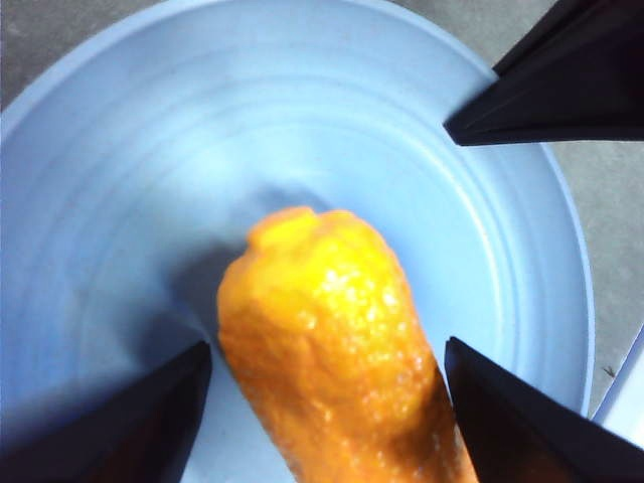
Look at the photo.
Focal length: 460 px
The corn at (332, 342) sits 18 millimeters from the gripper's fingertips.
